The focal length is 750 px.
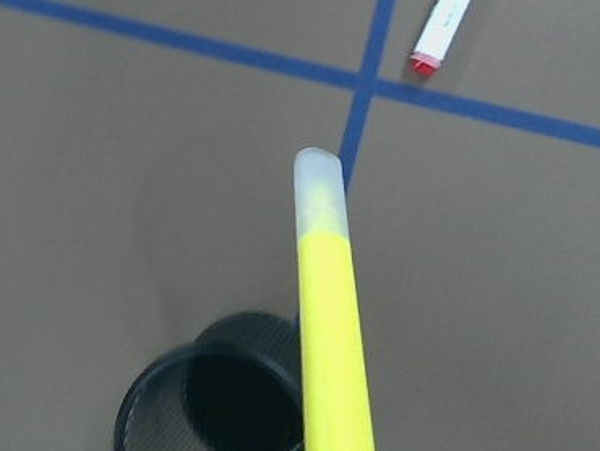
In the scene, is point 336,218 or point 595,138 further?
point 595,138

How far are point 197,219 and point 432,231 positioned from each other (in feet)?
0.42

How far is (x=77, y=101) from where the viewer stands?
42.2cm

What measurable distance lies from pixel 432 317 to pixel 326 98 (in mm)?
132

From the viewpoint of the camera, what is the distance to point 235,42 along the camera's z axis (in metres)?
0.41

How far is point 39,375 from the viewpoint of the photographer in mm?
425

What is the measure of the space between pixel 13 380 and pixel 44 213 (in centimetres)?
9.5

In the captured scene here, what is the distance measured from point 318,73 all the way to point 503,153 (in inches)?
4.30

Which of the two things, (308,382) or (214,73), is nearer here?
(308,382)

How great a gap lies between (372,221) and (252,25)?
0.13m

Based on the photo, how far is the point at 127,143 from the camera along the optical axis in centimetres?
42.0

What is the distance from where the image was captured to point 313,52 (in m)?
0.41

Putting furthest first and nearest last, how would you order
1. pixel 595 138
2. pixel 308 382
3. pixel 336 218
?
pixel 595 138 > pixel 336 218 > pixel 308 382

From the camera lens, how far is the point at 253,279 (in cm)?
41.6

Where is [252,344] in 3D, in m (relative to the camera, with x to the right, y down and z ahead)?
(-0.023, 0.058, 0.369)

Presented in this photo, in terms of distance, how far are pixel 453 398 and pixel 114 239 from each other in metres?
0.20

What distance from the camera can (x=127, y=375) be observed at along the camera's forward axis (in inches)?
16.61

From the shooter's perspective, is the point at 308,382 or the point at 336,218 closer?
the point at 308,382

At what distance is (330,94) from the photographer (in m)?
0.41

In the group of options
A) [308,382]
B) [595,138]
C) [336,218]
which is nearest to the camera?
[308,382]

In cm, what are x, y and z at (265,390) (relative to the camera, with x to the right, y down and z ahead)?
(-1.9, 8.7, 40.6)

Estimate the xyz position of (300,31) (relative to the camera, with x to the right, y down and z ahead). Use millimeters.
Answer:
(1, -108, 411)

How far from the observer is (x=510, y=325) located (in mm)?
406
